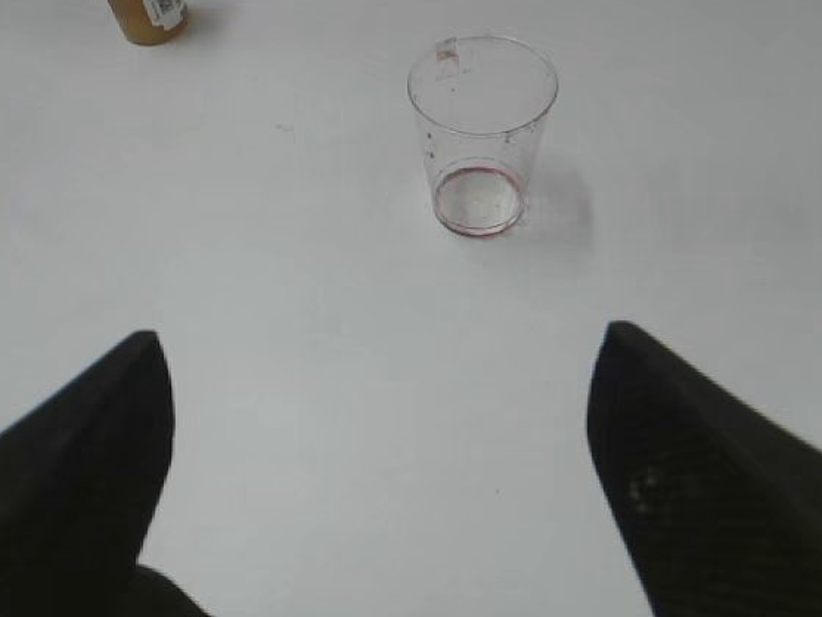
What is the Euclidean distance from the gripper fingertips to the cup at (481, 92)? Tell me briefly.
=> From the end effector fingertips to the cup at (481, 92) it is 30.0 centimeters.
